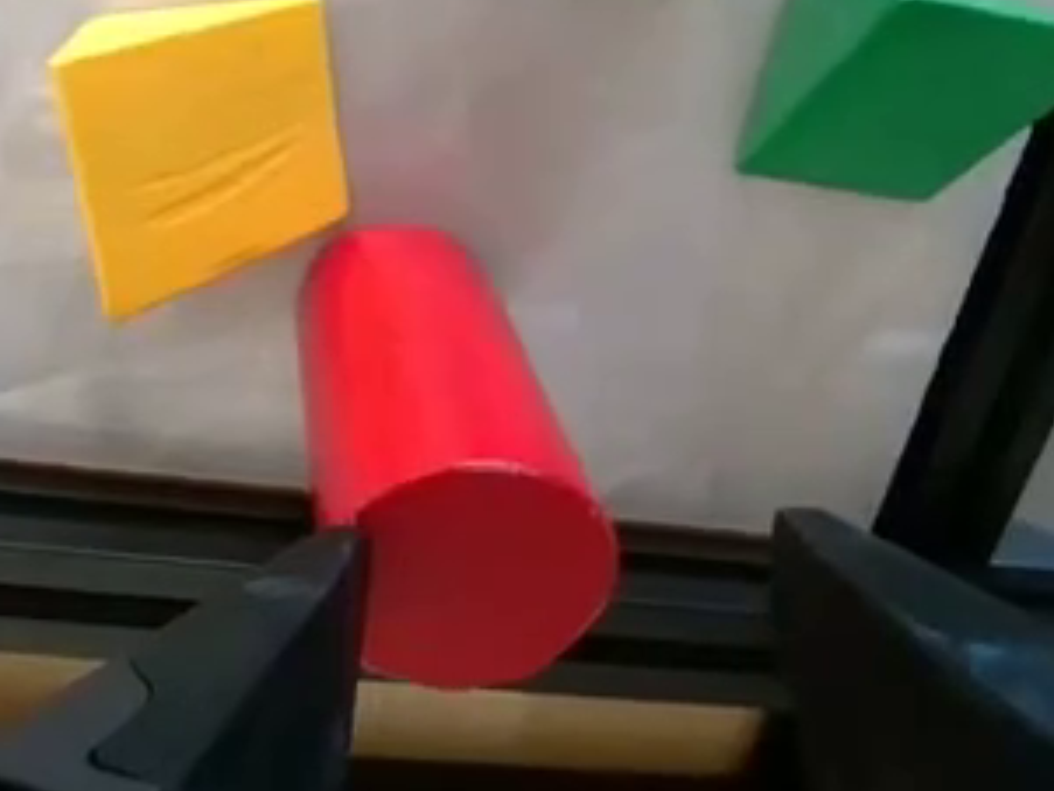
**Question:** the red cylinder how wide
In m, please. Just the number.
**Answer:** 0.027

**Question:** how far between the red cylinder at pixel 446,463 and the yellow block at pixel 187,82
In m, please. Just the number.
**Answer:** 0.051

